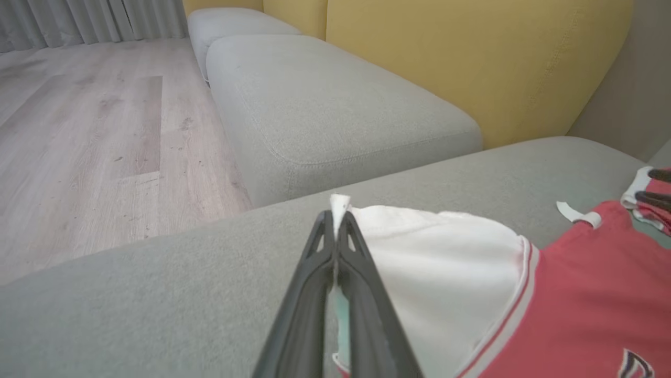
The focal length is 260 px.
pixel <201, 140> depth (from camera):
111 cm
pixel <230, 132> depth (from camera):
75 cm
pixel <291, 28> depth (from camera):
146 cm
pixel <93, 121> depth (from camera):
118 cm
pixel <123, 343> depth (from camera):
19 cm
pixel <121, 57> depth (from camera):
200 cm
